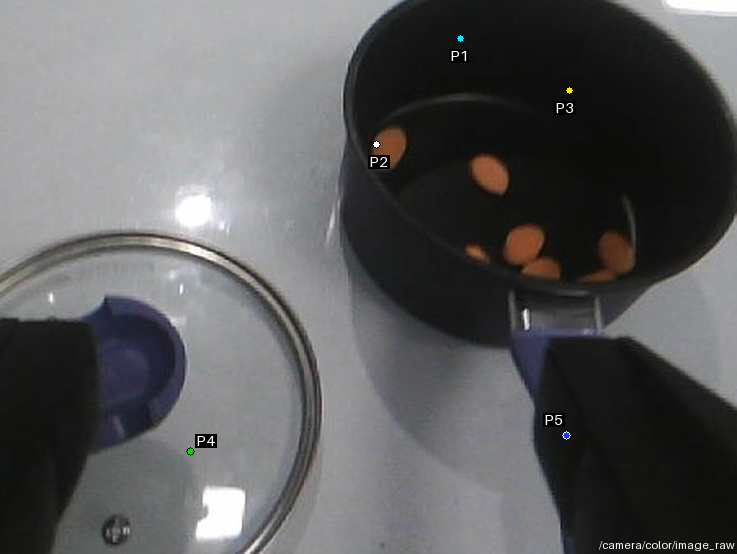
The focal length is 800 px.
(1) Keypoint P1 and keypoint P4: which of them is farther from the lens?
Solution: keypoint P1
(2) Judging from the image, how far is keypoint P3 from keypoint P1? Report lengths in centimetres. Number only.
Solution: 6.7
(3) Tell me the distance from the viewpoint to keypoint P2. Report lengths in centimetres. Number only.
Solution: 41.8
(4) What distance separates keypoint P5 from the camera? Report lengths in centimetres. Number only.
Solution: 10.5
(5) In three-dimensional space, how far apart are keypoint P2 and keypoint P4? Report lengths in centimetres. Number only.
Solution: 17.9
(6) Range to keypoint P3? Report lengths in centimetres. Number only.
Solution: 42.6
